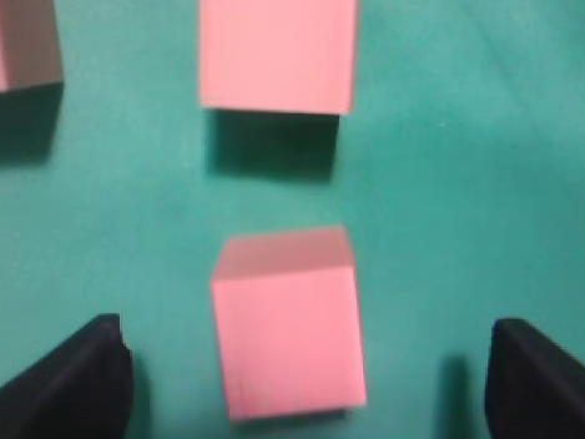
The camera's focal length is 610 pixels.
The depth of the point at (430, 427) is 16.3 centimetres.
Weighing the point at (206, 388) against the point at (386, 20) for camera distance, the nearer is the point at (386, 20).
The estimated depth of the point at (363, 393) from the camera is 12.6 centimetres.
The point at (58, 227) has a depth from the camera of 15.1 centimetres.
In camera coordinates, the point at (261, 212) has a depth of 14.8 centimetres.
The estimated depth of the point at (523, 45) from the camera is 13.8 centimetres.
